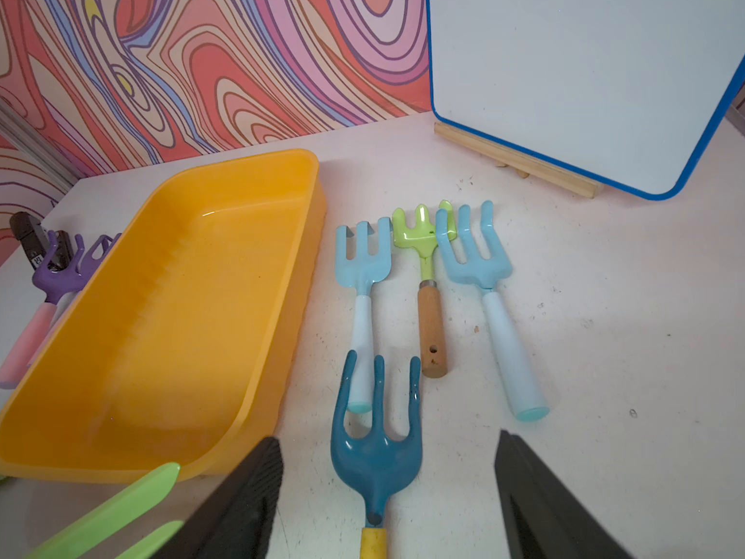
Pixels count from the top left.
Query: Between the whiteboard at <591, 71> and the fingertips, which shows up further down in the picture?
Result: the fingertips
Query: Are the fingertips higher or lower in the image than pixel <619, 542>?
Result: higher
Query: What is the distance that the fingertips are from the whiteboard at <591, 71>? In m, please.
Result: 0.323 m
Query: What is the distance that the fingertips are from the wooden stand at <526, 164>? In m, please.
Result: 0.341 m
